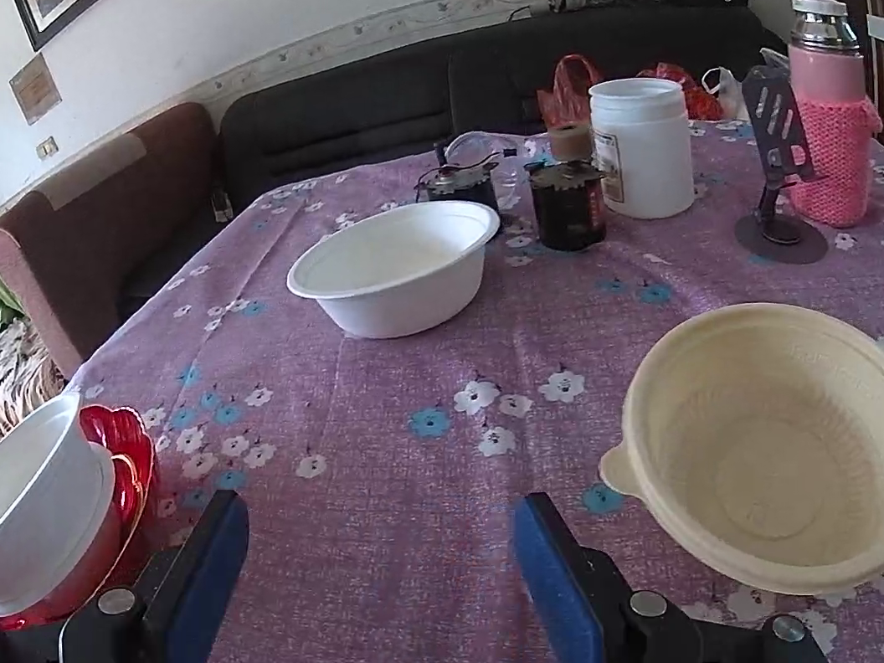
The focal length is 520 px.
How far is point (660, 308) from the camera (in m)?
0.289
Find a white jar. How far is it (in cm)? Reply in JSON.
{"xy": [639, 120], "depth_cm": 32.8}
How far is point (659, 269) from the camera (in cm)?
30.6
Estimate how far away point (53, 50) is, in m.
1.692
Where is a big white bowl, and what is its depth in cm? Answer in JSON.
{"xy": [379, 287], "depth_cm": 29.8}
